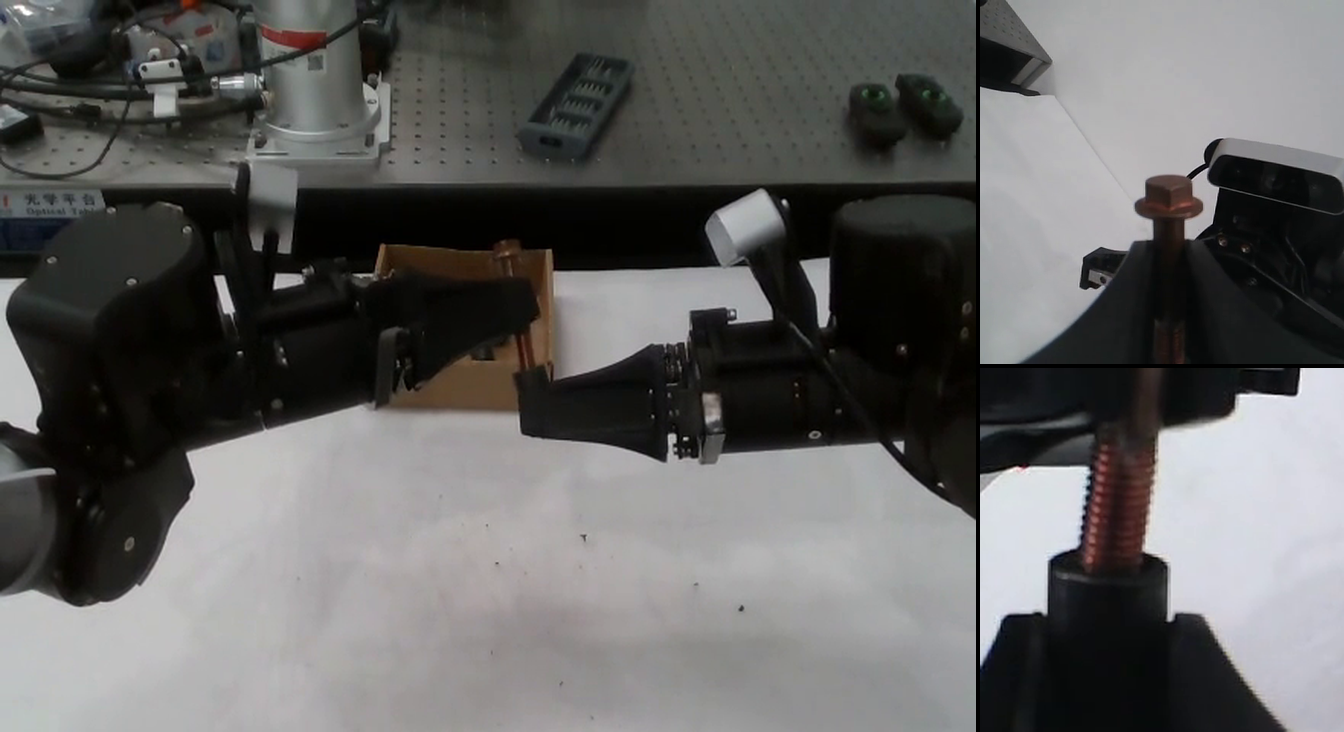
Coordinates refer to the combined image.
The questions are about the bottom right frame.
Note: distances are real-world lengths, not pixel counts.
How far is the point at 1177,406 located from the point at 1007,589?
475mm

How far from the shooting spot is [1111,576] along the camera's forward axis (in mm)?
111

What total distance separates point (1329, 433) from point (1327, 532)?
2.89 inches

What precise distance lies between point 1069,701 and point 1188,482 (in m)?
0.388

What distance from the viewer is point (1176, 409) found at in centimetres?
10.3

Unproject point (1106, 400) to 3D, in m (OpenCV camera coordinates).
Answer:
(-0.007, -0.020, 0.099)

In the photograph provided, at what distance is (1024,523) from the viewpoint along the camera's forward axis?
1.989 ft

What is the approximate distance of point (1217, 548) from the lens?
43.8 cm

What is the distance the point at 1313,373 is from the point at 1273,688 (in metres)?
0.216

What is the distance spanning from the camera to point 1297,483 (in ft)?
1.403

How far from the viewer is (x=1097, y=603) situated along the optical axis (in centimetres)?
11.0

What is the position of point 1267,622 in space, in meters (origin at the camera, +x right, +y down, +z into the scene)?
(0.050, 0.034, 0.381)

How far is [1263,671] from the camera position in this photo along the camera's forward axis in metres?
0.366

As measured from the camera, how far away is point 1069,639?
11.3 centimetres

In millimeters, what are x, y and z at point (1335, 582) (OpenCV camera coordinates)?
(80, 15, 369)

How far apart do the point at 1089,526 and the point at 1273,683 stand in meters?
0.261

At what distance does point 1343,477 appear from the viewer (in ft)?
1.340
